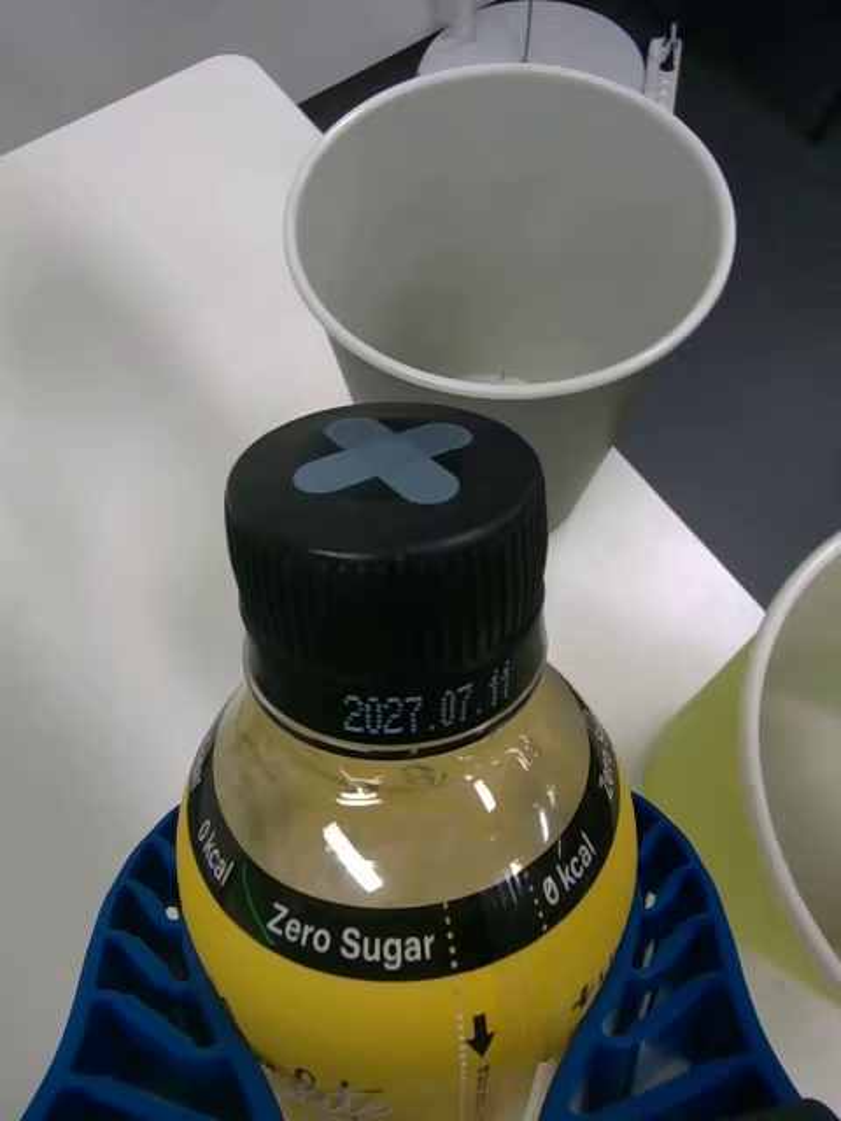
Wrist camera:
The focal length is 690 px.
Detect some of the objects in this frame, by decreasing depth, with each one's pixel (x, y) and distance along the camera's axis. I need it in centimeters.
- white round stand base: [568, 35], 173.7 cm
- white cup: [517, 246], 44.3 cm

